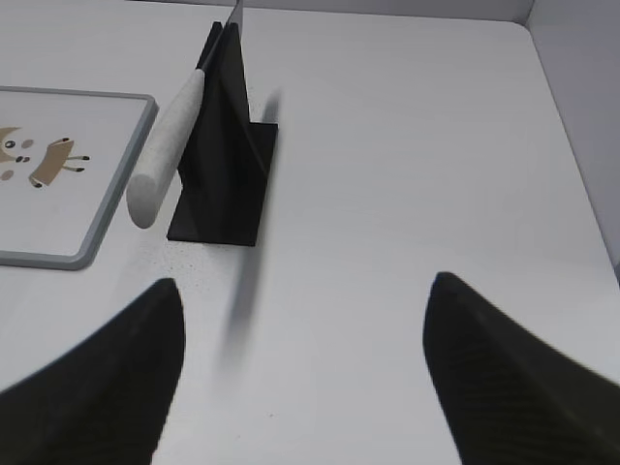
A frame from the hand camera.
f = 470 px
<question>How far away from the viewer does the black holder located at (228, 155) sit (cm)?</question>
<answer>Approximately 40.7 centimeters.</answer>
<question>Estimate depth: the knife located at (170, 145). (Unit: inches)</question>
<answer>Depth: 11.3 inches.</answer>
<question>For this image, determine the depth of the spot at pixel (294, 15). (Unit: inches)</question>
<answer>It's roughly 25.5 inches from the lens.</answer>
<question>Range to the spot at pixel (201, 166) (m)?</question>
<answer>Roughly 0.345 meters.</answer>
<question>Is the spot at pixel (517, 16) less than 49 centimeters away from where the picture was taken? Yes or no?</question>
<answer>no</answer>
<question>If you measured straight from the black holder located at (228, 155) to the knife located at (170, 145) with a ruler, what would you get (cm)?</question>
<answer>Around 12.2 centimeters.</answer>
